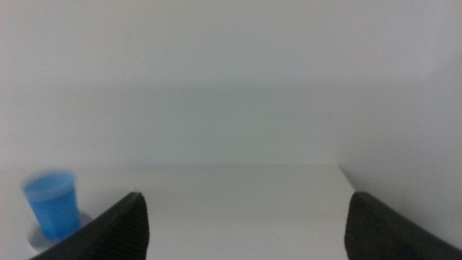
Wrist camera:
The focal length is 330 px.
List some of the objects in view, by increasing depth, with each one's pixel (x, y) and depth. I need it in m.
- blue plastic cup: [50, 195], 0.455 m
- gray saucer: [36, 238], 0.473 m

